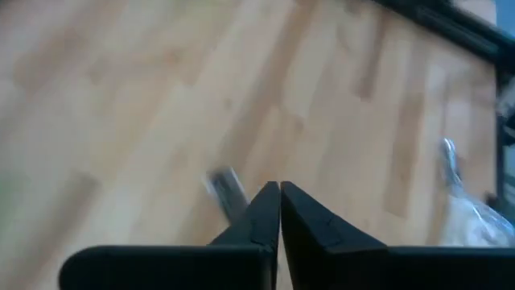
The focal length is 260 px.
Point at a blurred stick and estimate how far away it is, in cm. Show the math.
Position in the image: (226, 188)
Edges: (218, 200), (241, 186)
Apparent size = sqrt((241 - 218)**2 + (200 - 186)**2) = 27 px
Real size ~ 3.1 cm
Distance from the camera = focal length * real size / apparent size = 260 * 3.1 / 27 = 29.9 cm
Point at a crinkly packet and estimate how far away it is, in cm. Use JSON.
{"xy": [475, 219], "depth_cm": 33.5}
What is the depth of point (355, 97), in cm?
39.0
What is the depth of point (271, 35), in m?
0.392
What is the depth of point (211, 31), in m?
0.369
